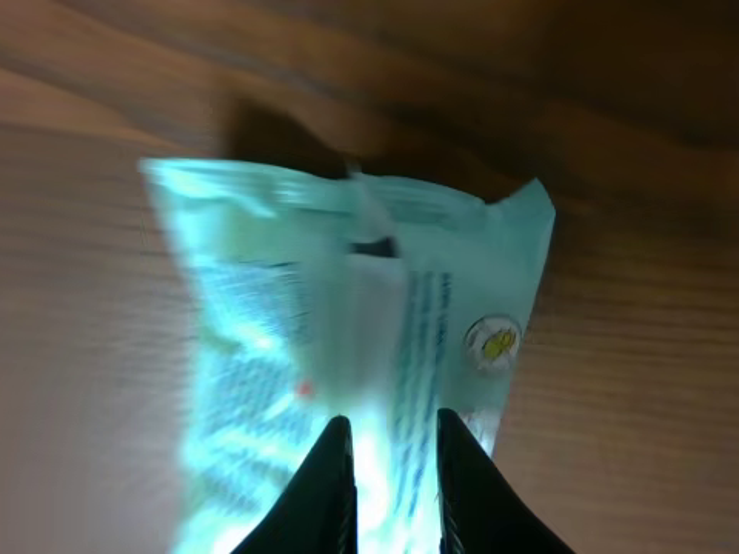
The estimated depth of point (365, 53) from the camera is 11.2 cm.
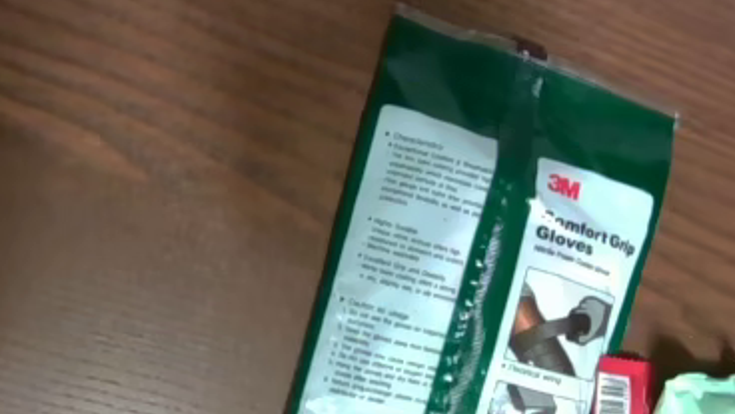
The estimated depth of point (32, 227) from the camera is 24.7 cm.
